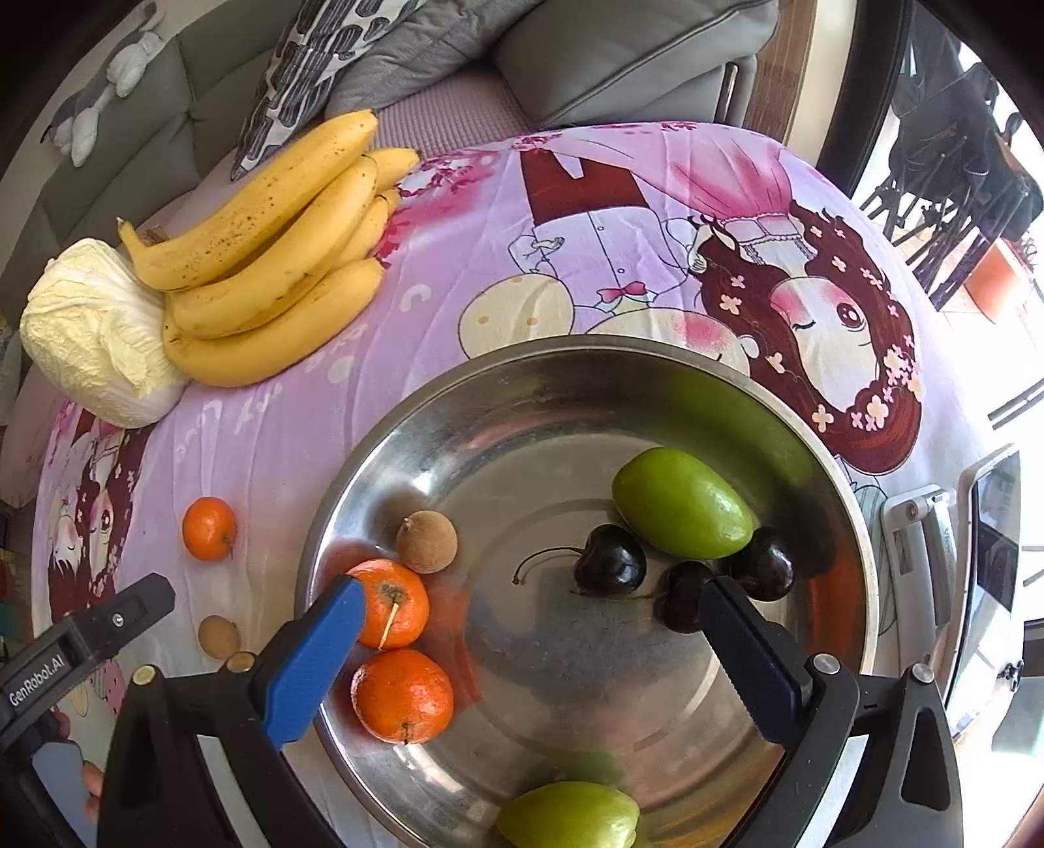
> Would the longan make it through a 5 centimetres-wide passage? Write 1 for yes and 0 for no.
1
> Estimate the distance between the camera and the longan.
14.8 centimetres.
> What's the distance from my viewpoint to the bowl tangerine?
I'd estimate 13.4 centimetres.
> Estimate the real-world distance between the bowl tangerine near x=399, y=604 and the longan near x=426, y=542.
It's about 2.6 centimetres.
